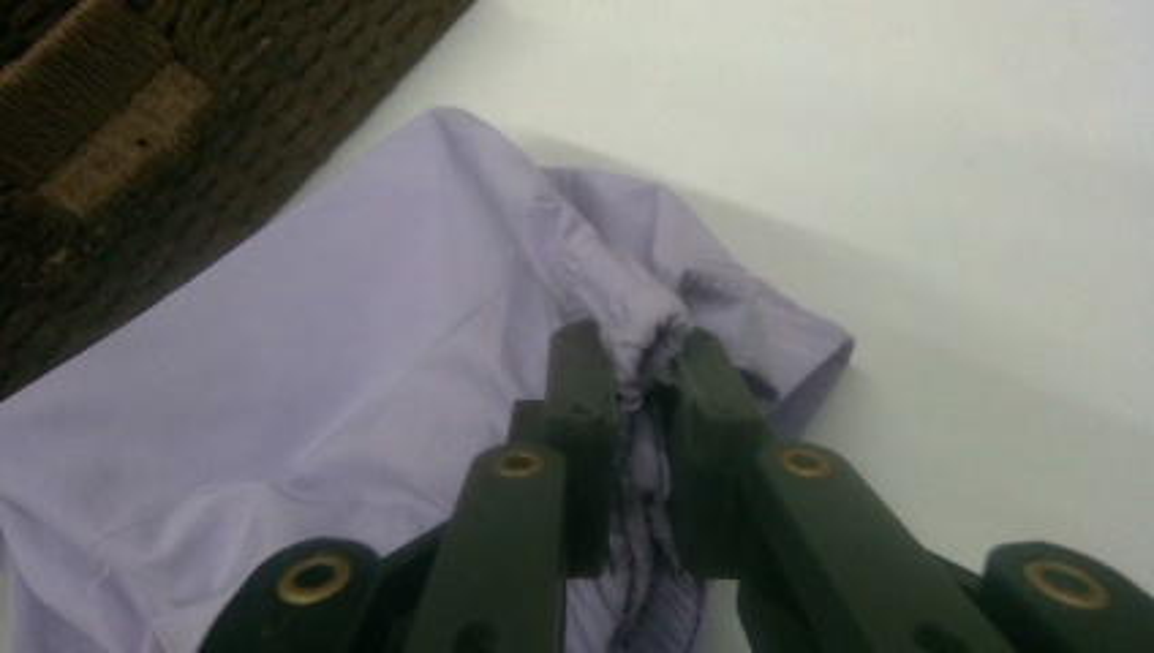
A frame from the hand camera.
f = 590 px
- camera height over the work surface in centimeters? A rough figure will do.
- It's 18 centimeters up.
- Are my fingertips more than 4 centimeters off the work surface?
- Yes
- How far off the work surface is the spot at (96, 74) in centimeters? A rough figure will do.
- Its height is 9 centimeters.
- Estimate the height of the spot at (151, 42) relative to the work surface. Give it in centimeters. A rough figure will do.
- Its height is 9 centimeters.
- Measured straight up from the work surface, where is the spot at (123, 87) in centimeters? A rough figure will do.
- Its height is 9 centimeters.
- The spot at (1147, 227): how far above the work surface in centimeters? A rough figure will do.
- Its height is 0 centimeters.
